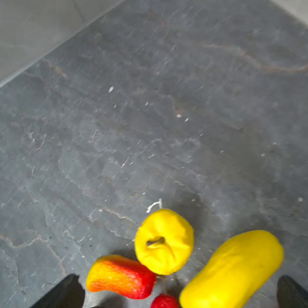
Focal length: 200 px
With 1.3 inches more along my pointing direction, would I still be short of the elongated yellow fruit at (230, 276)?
yes
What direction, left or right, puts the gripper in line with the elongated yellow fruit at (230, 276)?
right
